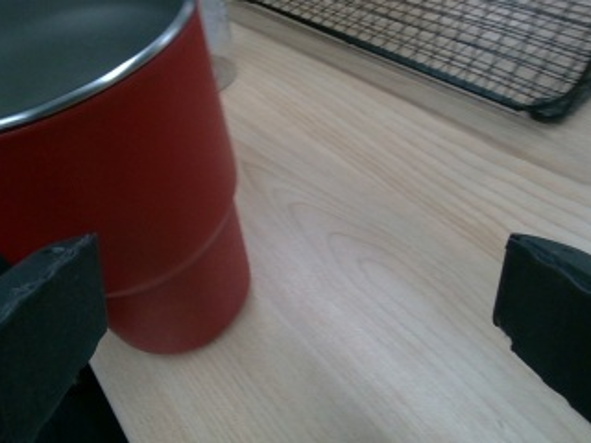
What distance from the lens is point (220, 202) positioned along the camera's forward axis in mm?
139

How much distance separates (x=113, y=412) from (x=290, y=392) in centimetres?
7.5

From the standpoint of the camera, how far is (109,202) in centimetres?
10.4

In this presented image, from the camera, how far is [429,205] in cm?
21.7

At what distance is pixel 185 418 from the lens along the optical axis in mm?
160

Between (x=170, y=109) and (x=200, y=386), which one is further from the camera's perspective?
(x=200, y=386)

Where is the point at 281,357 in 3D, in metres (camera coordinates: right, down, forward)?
(-0.006, 0.058, 0.173)

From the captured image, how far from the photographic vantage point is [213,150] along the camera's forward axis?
0.127 metres

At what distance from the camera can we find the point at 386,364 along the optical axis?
0.168m

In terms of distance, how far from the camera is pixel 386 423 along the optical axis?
15.4 centimetres

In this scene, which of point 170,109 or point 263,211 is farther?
point 263,211

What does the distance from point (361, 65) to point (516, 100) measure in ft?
0.360

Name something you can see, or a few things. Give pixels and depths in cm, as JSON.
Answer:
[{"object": "basket", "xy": [466, 47], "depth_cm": 30.5}]

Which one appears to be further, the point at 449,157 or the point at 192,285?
the point at 449,157

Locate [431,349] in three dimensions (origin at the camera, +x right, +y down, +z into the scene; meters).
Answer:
(0.056, 0.053, 0.170)

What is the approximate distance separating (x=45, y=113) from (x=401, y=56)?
0.880 ft

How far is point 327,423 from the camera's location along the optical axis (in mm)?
155

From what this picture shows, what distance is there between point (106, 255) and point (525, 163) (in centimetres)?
22.0
